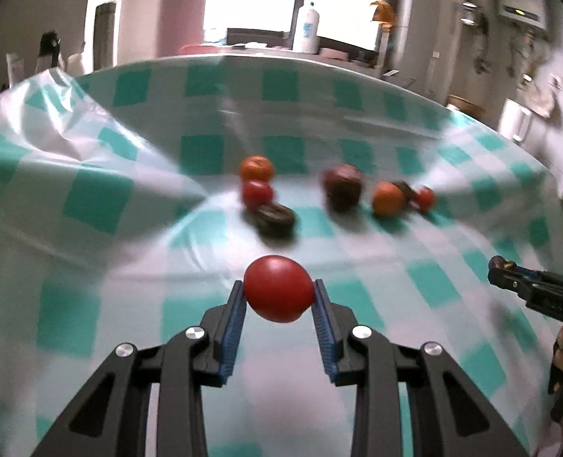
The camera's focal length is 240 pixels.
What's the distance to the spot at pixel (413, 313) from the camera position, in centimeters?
Approx. 18.5 centimeters
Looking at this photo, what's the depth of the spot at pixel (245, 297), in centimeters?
Approx. 11.0 centimeters
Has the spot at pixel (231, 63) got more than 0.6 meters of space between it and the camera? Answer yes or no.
No
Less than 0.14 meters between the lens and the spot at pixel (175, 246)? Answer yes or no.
No
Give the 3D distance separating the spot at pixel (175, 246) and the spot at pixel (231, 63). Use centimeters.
Approx. 27.6 centimeters
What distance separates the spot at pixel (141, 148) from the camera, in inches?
Approx. 10.4 inches
